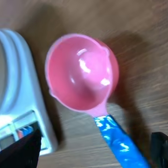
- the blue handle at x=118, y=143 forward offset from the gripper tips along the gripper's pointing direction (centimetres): 2.9
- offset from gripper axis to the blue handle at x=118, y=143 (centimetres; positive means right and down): (1.8, 3.4)
